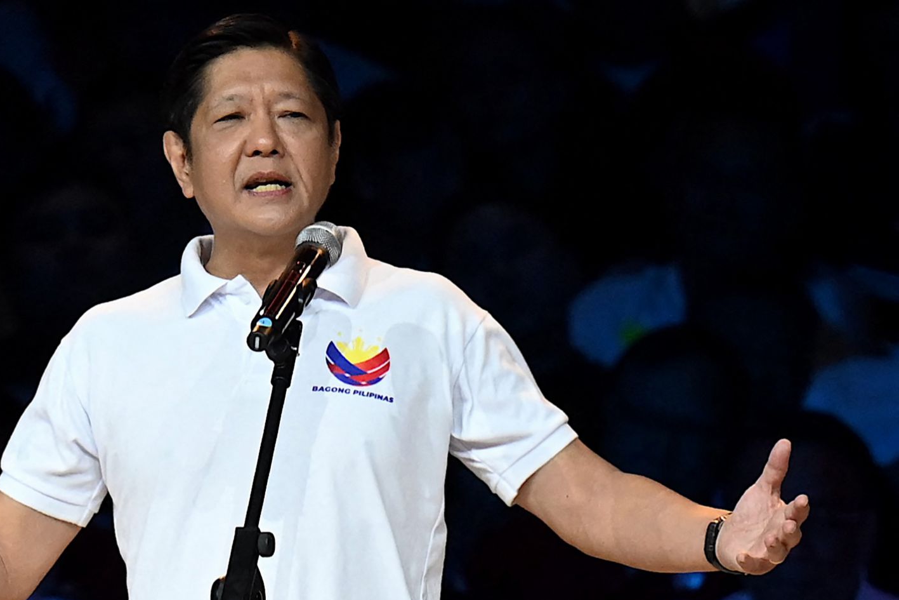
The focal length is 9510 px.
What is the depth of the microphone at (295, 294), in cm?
906.6
